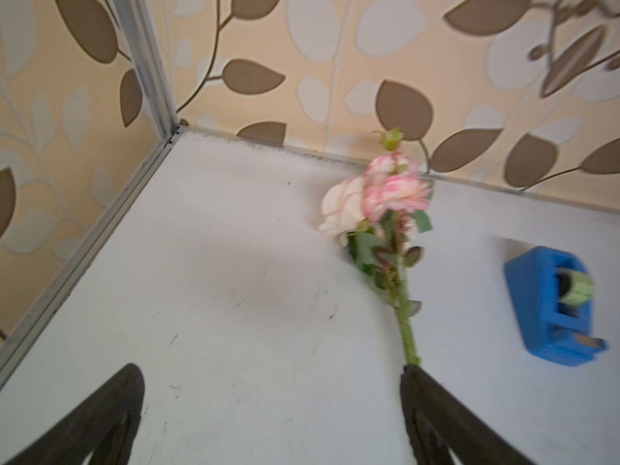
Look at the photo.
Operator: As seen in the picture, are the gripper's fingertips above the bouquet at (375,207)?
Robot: No.
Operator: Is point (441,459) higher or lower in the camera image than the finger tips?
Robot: In the camera image, point (441,459) appears lower than the finger tips.
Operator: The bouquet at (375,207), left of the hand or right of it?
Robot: Right, judging by the image.
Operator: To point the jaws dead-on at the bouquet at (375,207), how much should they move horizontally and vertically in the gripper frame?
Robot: Shift 12.7 cm right and 3.0 cm down.
